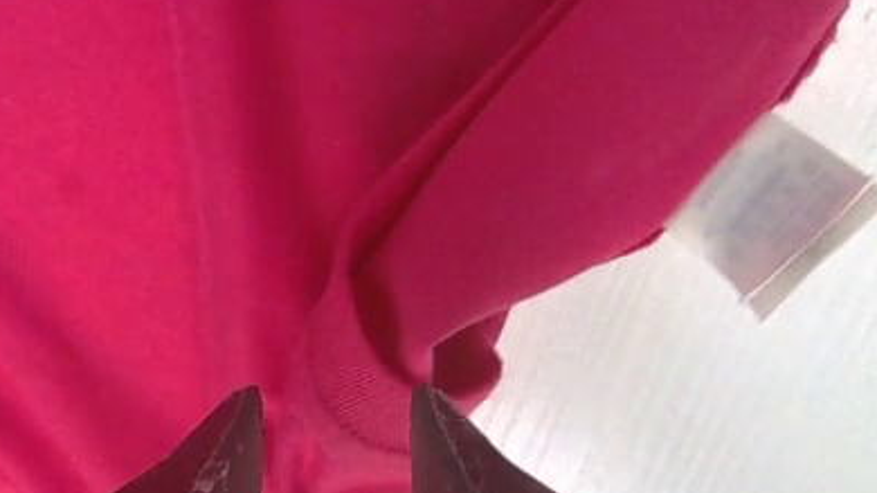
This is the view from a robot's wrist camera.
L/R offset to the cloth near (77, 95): left: 0.058 metres
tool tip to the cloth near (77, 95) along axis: 0.080 metres
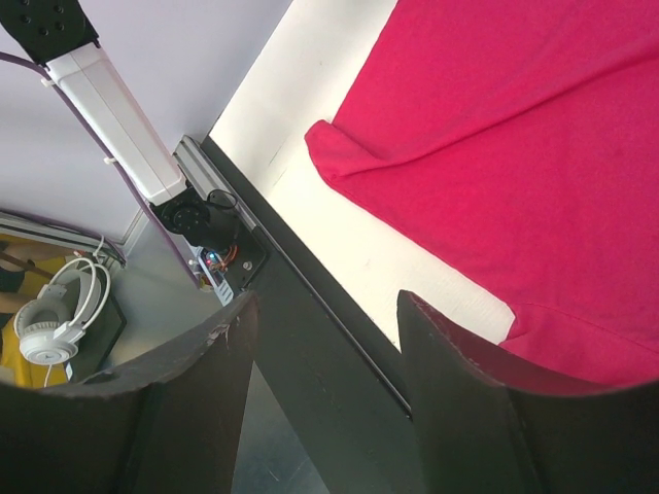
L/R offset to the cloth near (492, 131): right: 0.174 metres
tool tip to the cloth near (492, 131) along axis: 0.291 metres
